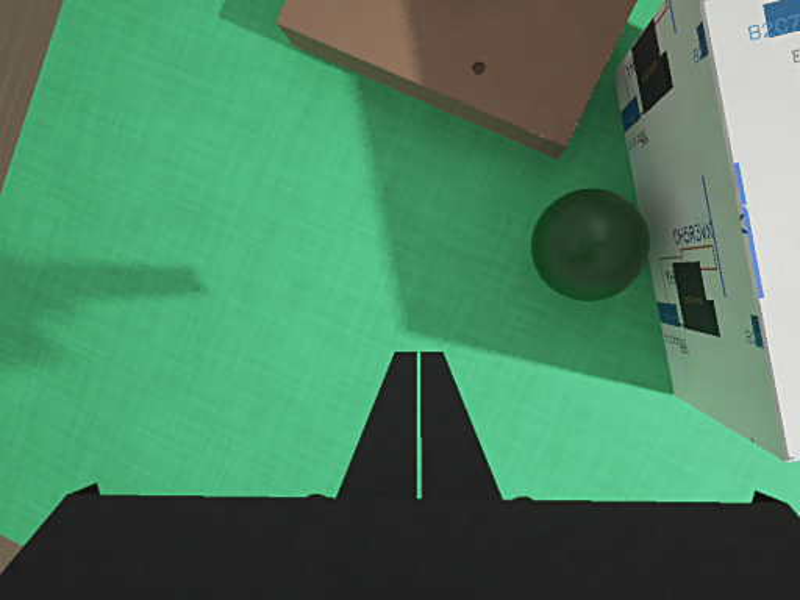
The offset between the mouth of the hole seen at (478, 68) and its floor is 0.3 cm.
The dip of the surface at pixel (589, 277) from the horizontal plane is 37 deg.
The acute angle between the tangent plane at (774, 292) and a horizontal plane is 0 deg.
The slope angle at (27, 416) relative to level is 0 deg.
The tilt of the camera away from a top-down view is 8 deg.
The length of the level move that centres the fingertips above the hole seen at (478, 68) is 10.9 cm.
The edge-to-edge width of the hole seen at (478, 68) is 0.5 cm.
